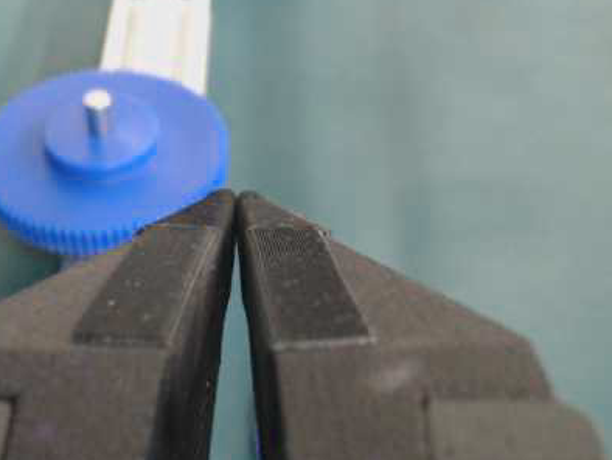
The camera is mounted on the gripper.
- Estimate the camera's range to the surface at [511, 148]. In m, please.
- 0.571m
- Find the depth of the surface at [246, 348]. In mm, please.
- 467mm
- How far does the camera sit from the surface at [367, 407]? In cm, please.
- 9.1cm
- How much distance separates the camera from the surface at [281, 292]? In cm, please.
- 11.2cm
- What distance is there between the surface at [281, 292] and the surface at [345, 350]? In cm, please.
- 1.8cm
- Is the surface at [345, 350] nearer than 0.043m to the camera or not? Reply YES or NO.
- NO
